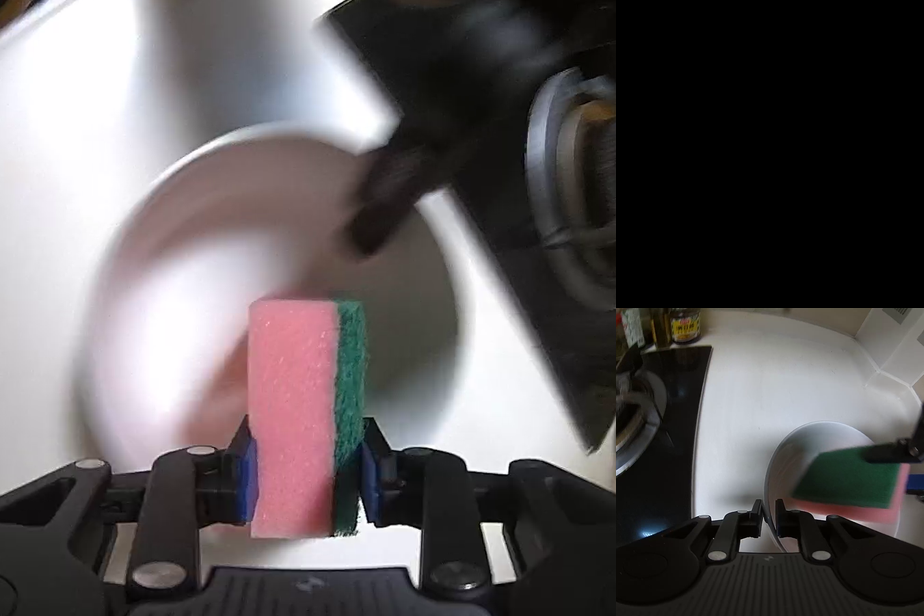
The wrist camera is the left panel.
From the image, the width of the sponge seen at (296,385) is estimated at 1.1 in.
